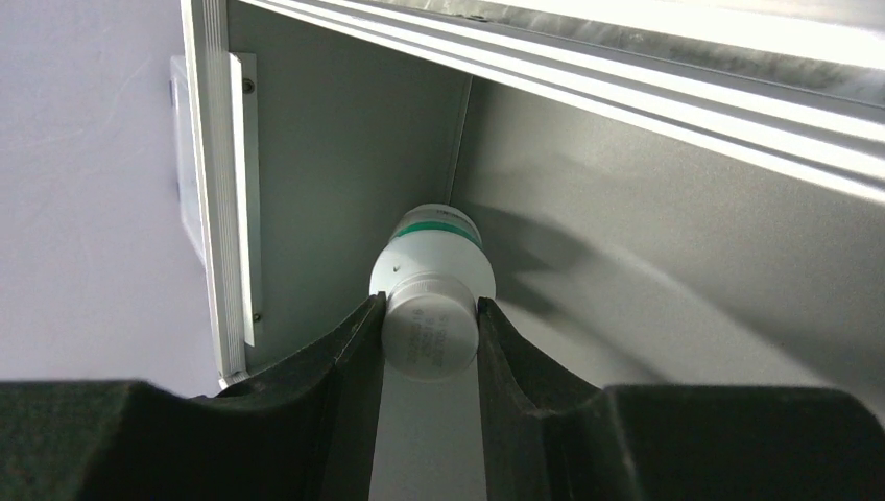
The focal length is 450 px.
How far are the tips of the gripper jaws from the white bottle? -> 1.7 centimeters
